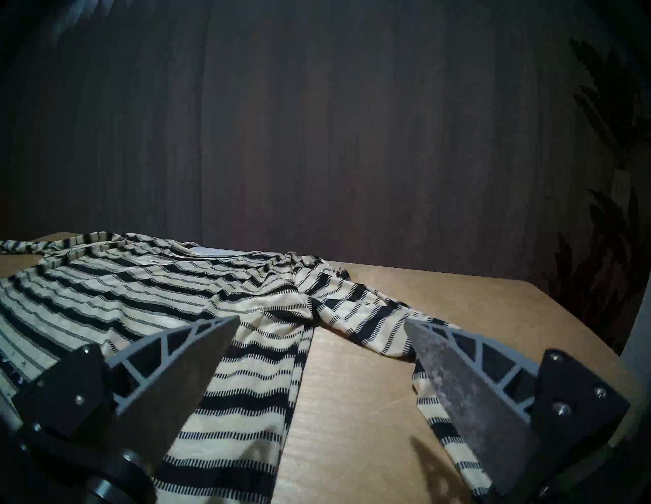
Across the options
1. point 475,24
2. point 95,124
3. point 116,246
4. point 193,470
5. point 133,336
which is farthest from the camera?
point 95,124

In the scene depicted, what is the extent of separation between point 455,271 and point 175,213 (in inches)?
51.67

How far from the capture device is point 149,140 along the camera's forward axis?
106.9 cm

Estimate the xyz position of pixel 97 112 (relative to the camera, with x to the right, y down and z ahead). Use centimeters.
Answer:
(-123.2, -75.6, 107.5)

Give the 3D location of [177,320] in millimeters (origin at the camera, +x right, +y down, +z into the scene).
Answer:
(-154, 75, 251)

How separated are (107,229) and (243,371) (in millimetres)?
1561

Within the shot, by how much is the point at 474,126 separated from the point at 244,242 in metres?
1.08

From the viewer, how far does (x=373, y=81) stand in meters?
0.89

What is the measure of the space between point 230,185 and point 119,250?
2.285 feet

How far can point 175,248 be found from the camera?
17.92 inches

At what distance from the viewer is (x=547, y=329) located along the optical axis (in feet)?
0.87

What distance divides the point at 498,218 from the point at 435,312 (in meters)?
0.86

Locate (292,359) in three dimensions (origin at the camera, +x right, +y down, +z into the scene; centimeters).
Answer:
(-2.5, 9.2, 20.4)

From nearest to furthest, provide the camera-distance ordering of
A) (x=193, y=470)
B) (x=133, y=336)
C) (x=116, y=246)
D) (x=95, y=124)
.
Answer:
1. (x=193, y=470)
2. (x=133, y=336)
3. (x=116, y=246)
4. (x=95, y=124)

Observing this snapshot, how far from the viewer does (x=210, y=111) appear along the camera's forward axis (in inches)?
39.83

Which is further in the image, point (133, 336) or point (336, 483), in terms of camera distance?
point (133, 336)

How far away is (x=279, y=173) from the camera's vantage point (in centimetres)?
104.9

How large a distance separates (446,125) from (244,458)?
3.573ft

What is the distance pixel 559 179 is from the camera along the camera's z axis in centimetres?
82.9

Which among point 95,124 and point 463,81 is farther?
point 95,124

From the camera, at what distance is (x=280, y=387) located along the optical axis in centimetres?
17.4

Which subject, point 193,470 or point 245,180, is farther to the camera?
point 245,180

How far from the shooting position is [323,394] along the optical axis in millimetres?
179
